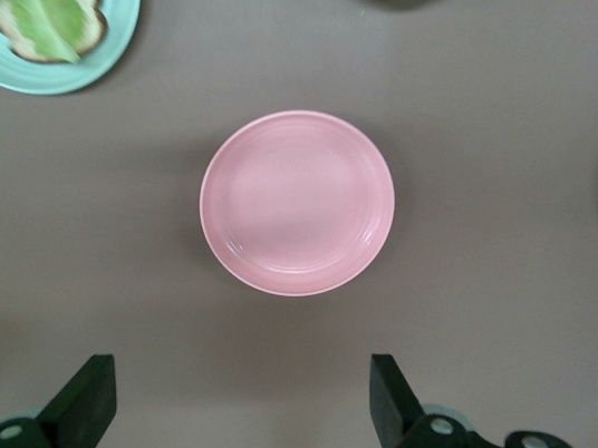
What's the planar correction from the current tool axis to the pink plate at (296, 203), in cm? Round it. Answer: right by 4; up by 3
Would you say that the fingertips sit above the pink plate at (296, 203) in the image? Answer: no
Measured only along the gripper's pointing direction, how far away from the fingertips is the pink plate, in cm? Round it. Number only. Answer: 30
